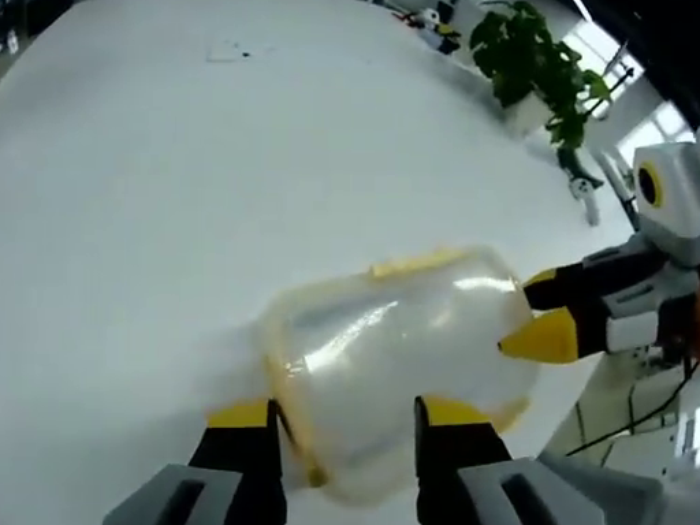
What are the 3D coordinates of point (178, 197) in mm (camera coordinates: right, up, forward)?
(-132, 50, 192)

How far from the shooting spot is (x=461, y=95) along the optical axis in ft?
1.66

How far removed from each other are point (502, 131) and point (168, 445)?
692mm

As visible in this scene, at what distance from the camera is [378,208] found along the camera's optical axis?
263mm

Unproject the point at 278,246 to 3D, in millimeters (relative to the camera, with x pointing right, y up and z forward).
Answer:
(-53, 12, 209)

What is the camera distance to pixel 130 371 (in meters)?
0.13

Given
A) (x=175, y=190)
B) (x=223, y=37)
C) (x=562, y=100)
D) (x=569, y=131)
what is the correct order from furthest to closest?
1. (x=569, y=131)
2. (x=562, y=100)
3. (x=223, y=37)
4. (x=175, y=190)

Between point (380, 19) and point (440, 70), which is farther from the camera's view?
point (380, 19)

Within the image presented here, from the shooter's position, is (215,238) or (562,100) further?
(562,100)

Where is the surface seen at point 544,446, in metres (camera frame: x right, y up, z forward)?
(0.221, -0.208, 0.224)

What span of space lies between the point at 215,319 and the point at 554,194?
0.64 m

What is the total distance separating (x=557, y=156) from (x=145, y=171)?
3.045 feet

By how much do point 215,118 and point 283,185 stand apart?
108 millimetres

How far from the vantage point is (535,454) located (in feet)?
0.70

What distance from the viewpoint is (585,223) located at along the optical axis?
533 millimetres

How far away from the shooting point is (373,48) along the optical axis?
0.45 m

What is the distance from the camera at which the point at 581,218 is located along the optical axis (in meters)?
0.53

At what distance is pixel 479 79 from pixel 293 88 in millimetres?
638

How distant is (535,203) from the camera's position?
0.42 m

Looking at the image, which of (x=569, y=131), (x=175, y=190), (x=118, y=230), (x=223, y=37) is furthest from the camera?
(x=569, y=131)

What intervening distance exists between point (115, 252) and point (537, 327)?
0.27 m

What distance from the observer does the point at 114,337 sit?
0.14 metres

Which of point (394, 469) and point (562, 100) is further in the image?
point (562, 100)
